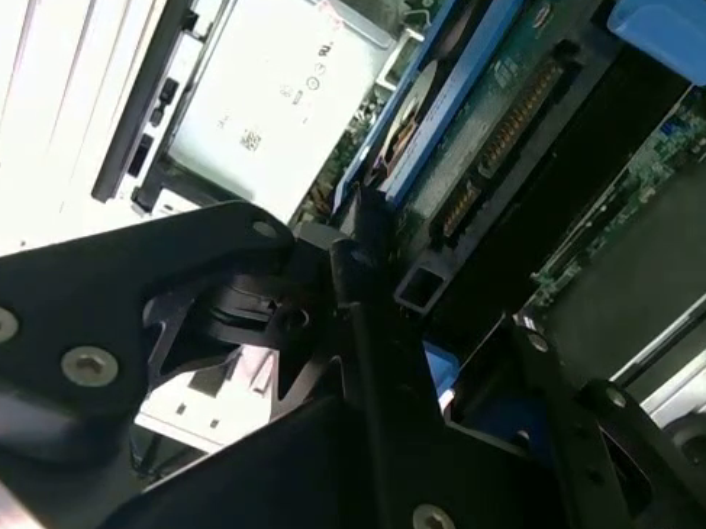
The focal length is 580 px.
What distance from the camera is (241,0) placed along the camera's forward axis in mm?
278

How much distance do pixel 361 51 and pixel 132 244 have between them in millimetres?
224

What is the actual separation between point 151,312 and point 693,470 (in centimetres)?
9.8

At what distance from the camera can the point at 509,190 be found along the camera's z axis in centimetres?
10.7

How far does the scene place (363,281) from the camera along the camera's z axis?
0.107 m

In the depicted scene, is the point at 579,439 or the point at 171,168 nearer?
the point at 579,439

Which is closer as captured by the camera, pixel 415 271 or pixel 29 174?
pixel 415 271

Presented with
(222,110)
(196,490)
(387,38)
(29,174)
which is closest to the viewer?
(196,490)

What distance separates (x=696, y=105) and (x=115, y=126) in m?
0.397

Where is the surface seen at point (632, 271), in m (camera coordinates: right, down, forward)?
(0.211, 0.005, 0.422)

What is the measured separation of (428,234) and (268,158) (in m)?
0.216

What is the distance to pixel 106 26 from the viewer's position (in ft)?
1.460

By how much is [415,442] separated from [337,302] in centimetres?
3.7

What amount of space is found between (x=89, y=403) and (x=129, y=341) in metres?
0.011

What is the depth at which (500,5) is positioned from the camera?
0.129m

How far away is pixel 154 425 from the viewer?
661 millimetres

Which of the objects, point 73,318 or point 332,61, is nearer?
point 73,318

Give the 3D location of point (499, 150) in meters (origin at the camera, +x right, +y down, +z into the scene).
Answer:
(0.028, -0.022, 0.108)

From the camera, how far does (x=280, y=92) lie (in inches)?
11.80

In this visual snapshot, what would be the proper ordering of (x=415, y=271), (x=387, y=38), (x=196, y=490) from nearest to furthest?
(x=196, y=490), (x=415, y=271), (x=387, y=38)

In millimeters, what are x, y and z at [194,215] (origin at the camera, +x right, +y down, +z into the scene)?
(-28, -9, 105)

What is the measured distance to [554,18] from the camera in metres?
0.105

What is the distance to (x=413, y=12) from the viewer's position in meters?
0.396
